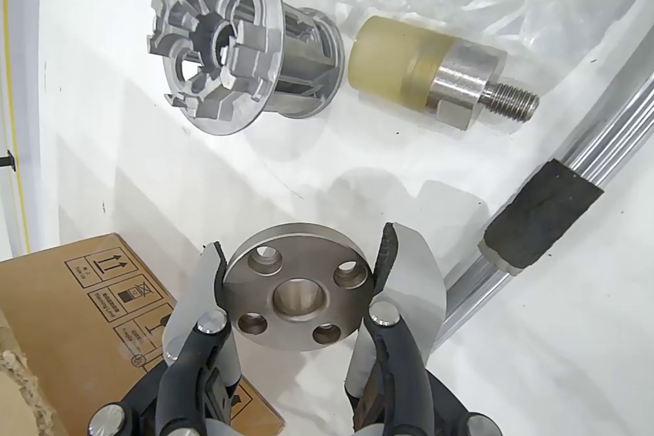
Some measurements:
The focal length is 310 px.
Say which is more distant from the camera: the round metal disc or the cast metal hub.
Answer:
round metal disc
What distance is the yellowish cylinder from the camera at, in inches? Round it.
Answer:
4
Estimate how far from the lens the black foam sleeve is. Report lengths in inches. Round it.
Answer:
4
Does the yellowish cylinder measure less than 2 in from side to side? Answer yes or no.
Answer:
yes
